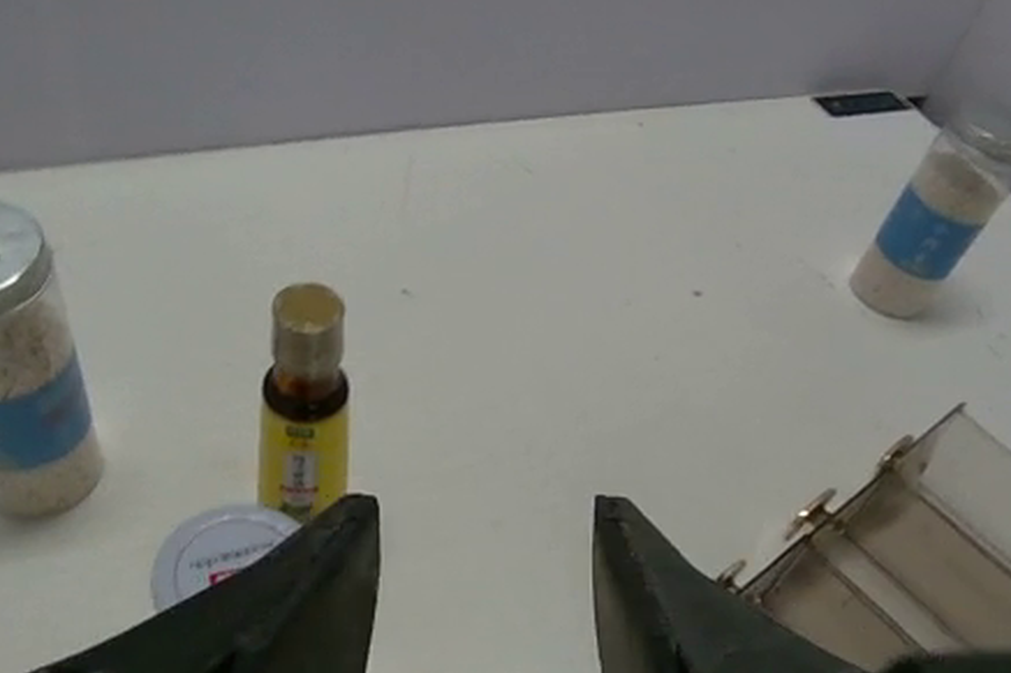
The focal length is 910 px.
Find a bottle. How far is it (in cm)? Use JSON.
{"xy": [304, 415], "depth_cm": 37.8}
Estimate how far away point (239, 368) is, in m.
0.516
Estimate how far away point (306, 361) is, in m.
0.357
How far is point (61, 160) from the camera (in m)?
0.596
